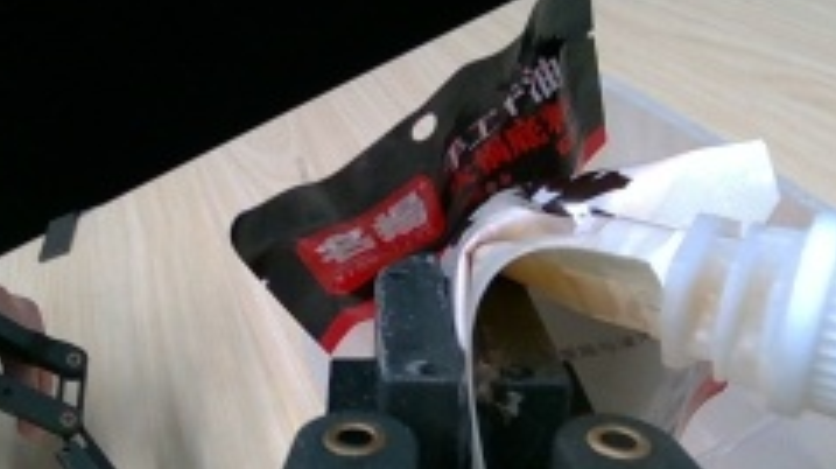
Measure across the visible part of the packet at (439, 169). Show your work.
Physical size ≈ 11.4 cm
Opposite edges: (273, 292), (591, 57)
Apparent size = sqrt((591 - 273)^2 + (292 - 57)^2) = 395 px
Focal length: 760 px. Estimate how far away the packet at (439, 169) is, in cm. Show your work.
Depth = focal length * physical size / apparent size = 760 * 11.4 / 395 = 21.9 cm
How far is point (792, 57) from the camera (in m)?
0.399
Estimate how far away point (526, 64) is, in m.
0.210
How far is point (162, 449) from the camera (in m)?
0.344
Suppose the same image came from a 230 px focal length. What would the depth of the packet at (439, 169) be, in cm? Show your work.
Depth = focal length * physical size / apparent size = 230 * 11.4 / 395 = 6.6 cm
